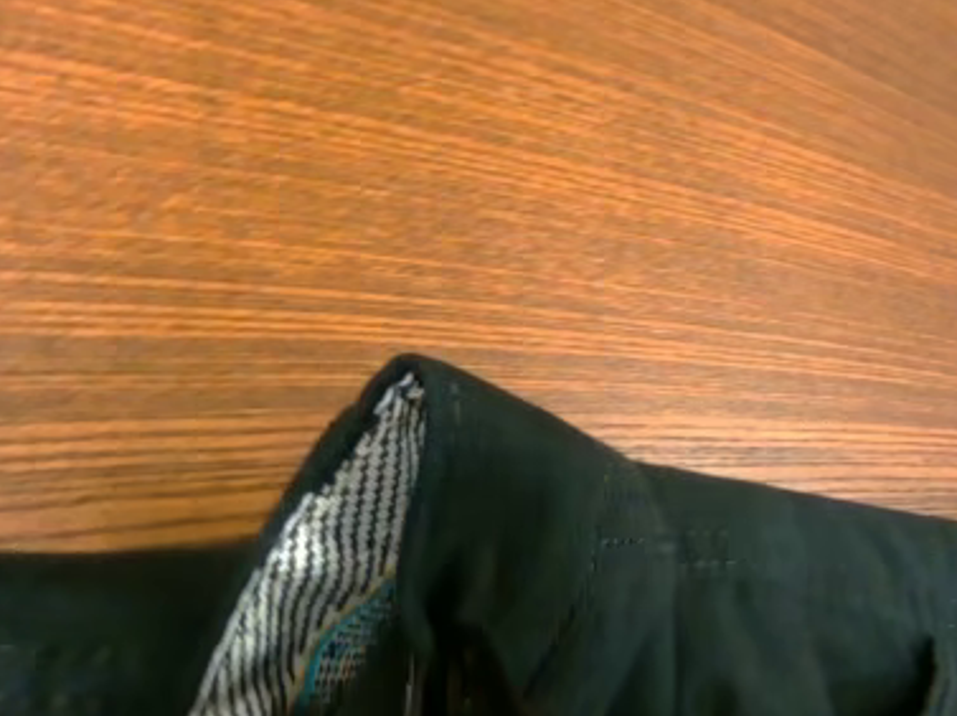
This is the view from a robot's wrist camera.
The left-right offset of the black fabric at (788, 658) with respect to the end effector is 8.3 cm right.
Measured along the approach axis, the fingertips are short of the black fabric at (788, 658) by 7.6 cm.
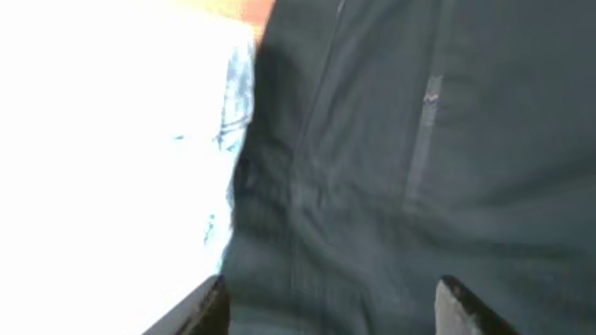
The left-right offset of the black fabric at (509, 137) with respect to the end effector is 9.3 cm right.
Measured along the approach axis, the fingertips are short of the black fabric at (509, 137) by 14.3 cm.
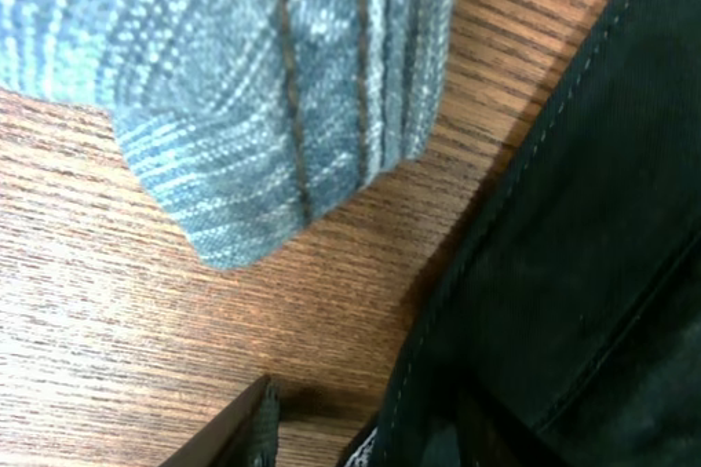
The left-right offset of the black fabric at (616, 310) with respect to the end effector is 5.6 cm right.
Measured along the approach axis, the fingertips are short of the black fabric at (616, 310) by 1.2 cm.
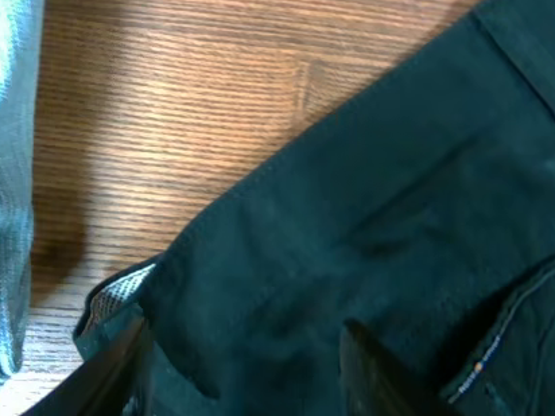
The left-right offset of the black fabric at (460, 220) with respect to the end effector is 7.8 cm right.
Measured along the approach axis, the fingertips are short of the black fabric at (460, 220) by 6.8 cm.
